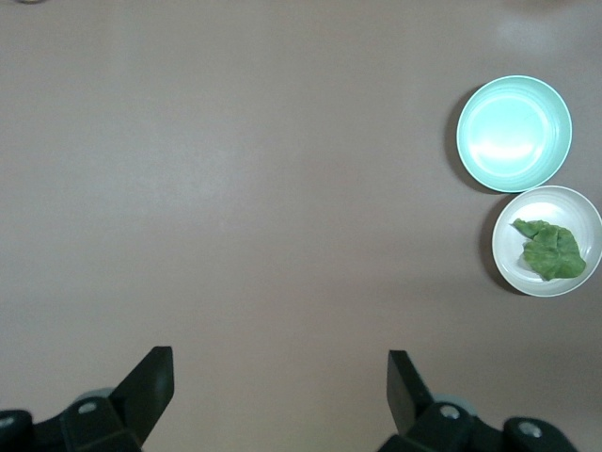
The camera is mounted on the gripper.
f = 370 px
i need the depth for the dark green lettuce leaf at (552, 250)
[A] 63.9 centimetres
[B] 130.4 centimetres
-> A
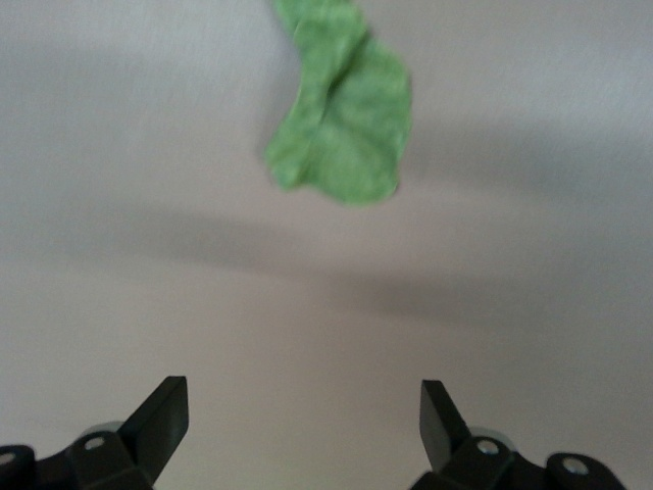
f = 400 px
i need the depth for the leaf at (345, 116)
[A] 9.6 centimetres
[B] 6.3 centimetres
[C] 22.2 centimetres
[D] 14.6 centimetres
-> C
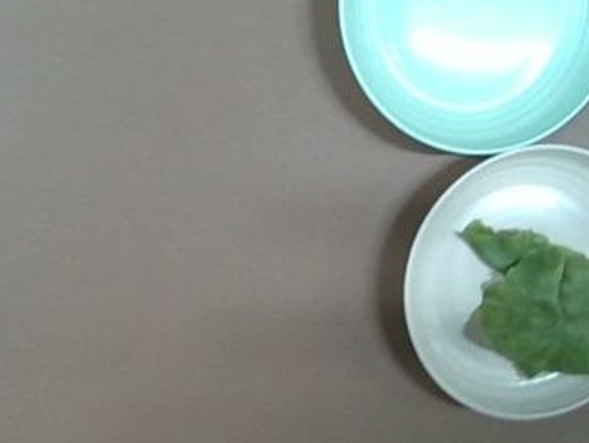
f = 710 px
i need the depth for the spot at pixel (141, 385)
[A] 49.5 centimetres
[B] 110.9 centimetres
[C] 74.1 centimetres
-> A
